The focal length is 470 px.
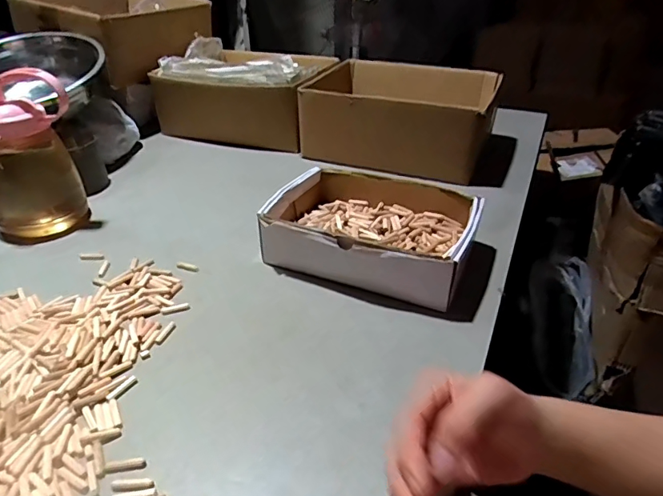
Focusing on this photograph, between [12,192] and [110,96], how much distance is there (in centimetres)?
35.8

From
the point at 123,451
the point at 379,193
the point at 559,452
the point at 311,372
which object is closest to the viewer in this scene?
the point at 559,452

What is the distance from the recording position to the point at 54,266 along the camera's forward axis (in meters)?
0.57

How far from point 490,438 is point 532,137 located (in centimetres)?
86.0

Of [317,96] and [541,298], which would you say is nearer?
[317,96]

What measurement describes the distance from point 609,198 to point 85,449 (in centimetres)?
99.2

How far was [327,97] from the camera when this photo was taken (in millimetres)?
818

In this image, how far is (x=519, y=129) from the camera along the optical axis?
3.261ft

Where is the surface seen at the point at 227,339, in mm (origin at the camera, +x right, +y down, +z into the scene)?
(-103, 91, 464)

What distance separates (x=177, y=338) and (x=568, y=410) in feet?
1.16

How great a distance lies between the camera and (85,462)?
0.36 metres

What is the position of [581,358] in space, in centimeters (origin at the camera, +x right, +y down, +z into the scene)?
(50.0, 22.0, 93.5)

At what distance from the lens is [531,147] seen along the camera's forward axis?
1010mm

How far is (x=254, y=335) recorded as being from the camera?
1.525 feet

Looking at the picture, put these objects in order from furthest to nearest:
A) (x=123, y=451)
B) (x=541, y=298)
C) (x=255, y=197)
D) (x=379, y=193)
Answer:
(x=541, y=298)
(x=255, y=197)
(x=379, y=193)
(x=123, y=451)

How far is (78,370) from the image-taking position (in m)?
0.42

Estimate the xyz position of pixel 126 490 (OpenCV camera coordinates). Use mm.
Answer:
(-149, 176, 340)

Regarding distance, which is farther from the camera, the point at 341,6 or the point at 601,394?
the point at 341,6

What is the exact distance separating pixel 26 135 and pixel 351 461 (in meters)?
0.56

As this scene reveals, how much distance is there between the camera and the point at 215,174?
31.86 inches

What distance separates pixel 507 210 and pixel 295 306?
0.37m

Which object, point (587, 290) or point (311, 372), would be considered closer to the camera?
point (311, 372)

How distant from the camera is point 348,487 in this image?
1.121 feet
